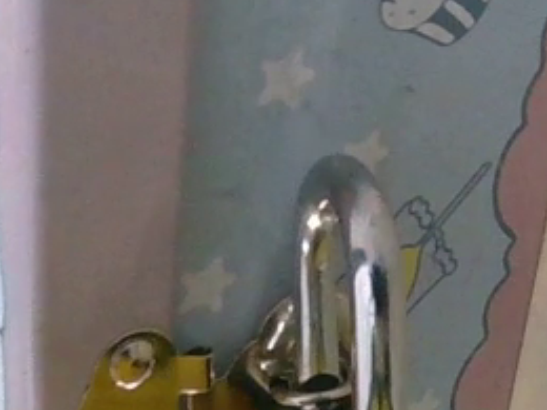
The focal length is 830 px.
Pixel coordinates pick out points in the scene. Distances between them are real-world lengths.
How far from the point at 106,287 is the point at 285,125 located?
0.99 inches

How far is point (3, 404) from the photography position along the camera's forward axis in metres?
0.097

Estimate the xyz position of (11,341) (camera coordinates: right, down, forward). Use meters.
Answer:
(-0.028, 0.015, 0.091)

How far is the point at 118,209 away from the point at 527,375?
75mm

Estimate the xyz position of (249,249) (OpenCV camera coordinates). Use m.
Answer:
(-0.002, 0.005, 0.092)

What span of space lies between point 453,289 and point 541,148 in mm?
23

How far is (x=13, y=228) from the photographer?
0.277 ft

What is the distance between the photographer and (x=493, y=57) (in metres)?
0.102

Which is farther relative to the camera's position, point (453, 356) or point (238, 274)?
point (453, 356)

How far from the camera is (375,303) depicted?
3.07 inches

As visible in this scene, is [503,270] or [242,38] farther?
[503,270]

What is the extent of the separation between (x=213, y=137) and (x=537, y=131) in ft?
0.162

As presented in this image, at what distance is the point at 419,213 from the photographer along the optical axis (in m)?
0.105

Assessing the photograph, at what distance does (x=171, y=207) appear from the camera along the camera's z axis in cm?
8.6

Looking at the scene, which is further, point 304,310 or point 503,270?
point 503,270

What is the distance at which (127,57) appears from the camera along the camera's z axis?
7.9cm

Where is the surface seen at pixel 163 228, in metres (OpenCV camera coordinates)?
(-0.011, 0.002, 0.086)

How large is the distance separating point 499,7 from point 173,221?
1.89 inches

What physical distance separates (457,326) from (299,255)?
36mm

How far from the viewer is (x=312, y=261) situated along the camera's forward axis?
0.089 meters

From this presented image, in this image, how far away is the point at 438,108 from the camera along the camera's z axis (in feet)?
0.328
